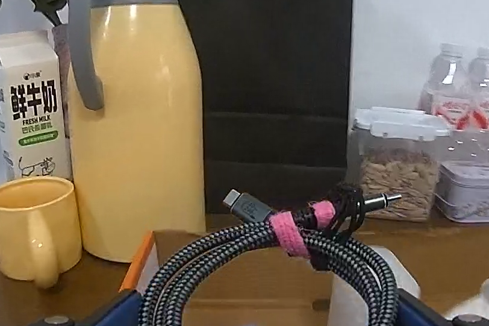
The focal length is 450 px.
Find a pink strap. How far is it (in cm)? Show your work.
Position in the image: (283, 224)
Edges: (277, 212), (297, 255)
Size in the image = sqrt((297 - 277)**2 + (255 - 212)**2) = 47 px
Actual size ~ 1.8 cm
Depth = focal length * actual size / size in the image = 450 * 1.8 / 47 = 17.2 cm
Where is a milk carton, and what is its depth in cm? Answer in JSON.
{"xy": [28, 96], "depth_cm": 47.0}
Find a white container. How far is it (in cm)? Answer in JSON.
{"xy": [403, 145], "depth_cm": 53.3}
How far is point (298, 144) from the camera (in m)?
0.551
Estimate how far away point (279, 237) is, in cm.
16.7
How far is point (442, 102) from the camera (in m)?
0.603
